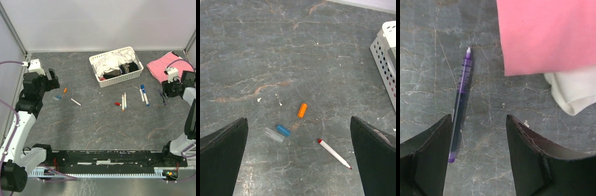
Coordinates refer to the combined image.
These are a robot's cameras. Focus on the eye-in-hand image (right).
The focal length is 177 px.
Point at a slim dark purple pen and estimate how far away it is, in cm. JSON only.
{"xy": [461, 98], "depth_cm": 17.9}
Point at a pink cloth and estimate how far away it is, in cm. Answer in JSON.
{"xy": [574, 33], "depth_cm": 15.1}
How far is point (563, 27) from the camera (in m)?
0.151
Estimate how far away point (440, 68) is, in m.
0.178
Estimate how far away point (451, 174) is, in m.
0.197
